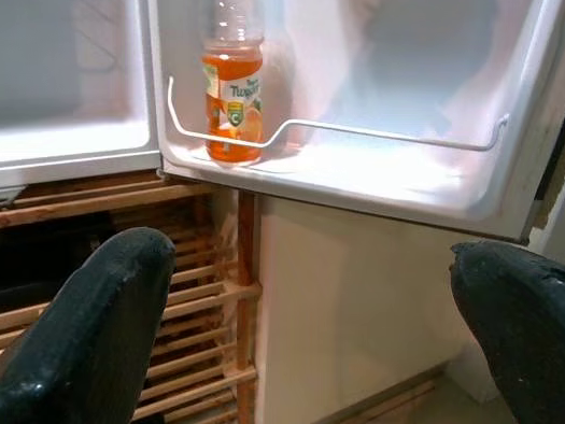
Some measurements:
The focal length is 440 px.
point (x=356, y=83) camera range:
37.2 centimetres
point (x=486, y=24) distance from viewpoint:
31.9 centimetres
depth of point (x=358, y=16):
35.7 centimetres
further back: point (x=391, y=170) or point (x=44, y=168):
point (x=44, y=168)
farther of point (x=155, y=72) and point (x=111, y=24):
point (x=111, y=24)
